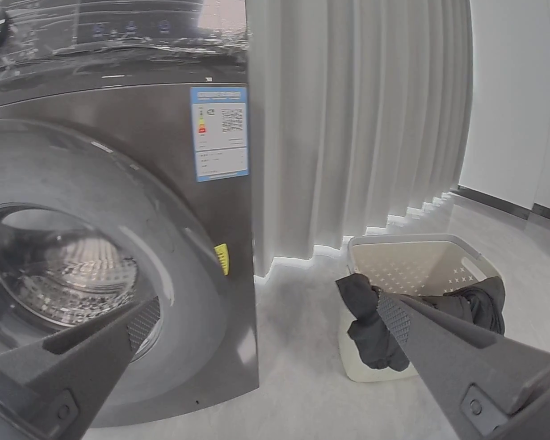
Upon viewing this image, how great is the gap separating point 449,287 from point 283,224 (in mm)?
671

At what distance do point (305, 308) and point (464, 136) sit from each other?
6.573 feet

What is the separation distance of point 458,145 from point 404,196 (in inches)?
35.98

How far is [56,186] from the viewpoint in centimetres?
16.9

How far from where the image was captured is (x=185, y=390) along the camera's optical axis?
427mm

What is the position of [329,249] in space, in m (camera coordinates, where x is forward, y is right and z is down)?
(1.171, 0.276, 0.152)

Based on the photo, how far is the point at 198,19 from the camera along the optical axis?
0.179 meters

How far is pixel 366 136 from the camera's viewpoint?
0.999 m

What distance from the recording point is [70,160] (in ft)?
0.537

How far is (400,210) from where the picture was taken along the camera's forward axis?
141.0 cm

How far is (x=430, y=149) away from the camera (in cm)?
131.4

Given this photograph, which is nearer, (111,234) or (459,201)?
(111,234)

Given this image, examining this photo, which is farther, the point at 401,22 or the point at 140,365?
the point at 401,22

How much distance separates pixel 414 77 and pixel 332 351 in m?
1.390

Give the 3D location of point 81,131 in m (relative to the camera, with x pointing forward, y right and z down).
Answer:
(0.177, -0.195, -0.082)

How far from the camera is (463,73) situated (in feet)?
4.184

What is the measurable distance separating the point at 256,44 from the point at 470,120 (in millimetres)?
2043

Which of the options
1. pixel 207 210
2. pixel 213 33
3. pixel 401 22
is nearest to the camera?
pixel 213 33

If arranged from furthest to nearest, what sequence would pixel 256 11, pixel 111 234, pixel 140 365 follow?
1. pixel 256 11
2. pixel 140 365
3. pixel 111 234

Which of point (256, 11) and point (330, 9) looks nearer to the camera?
point (256, 11)

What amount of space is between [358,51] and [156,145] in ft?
2.967

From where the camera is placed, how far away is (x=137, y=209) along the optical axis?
0.709 ft

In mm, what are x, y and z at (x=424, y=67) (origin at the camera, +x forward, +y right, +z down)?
(998, 864, -822)
